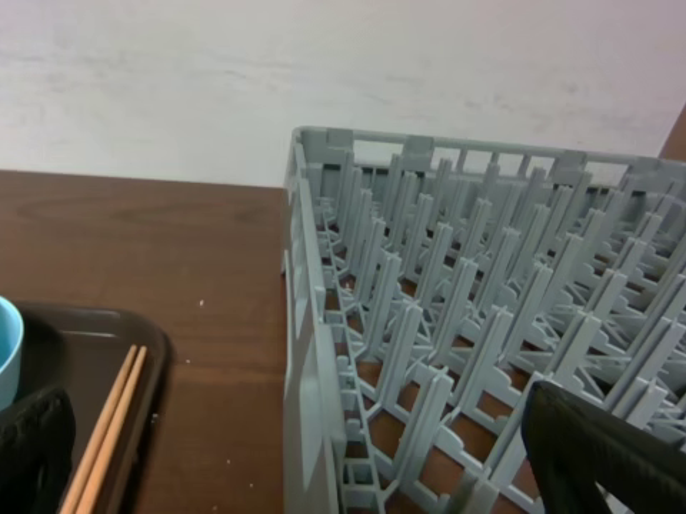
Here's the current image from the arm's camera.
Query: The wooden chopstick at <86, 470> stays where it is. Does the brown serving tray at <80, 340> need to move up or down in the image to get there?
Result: Down
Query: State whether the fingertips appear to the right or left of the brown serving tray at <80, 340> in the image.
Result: Right
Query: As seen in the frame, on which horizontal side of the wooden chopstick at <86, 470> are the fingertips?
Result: Right
